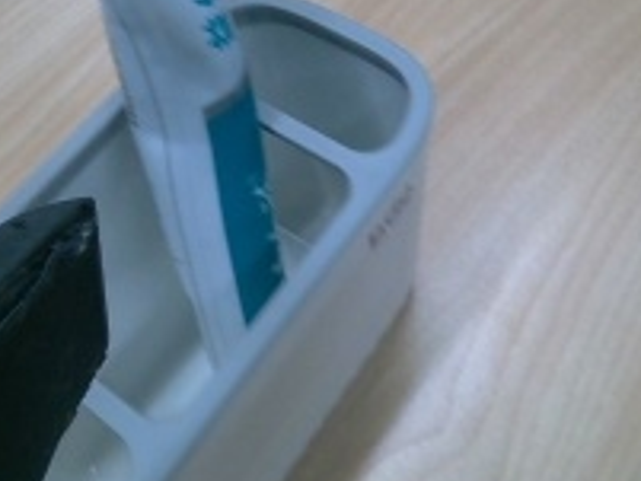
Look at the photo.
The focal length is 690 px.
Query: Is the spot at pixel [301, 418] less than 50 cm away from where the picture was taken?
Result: Yes.
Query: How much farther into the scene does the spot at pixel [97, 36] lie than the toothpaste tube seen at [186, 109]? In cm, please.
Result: 18.4 cm.
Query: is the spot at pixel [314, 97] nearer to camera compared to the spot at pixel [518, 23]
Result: Yes.
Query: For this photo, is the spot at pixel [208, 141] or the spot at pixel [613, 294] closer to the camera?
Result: The spot at pixel [208, 141].
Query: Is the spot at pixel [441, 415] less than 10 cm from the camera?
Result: No.
